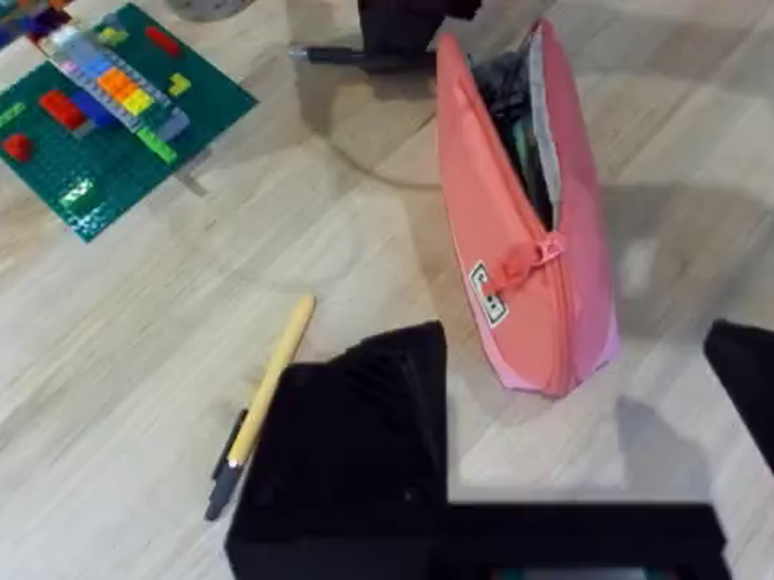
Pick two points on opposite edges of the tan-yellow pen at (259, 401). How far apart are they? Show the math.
Real size ≈ 14.3 cm
Edge pixels: (208, 517), (308, 295)
Size in the image = √((308 - 208)² + (517 - 295)²) = 243 px
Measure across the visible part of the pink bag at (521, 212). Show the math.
Real size ≈ 8.6 cm
Edge pixels: (452, 224), (597, 201)
Size in the image = √((597 - 452)² + (224 - 201)²) = 147 px
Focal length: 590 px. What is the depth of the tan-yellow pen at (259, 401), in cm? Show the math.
Depth = focal length × real size / size in the image = 590 × 14.3 / 243 = 34.7 cm
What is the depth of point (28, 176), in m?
0.428
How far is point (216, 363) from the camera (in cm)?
37.5
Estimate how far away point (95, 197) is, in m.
0.420
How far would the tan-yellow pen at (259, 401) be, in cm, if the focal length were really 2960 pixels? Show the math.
Depth = focal length × real size / size in the image = 2960 × 14.3 / 243 = 174.2 cm
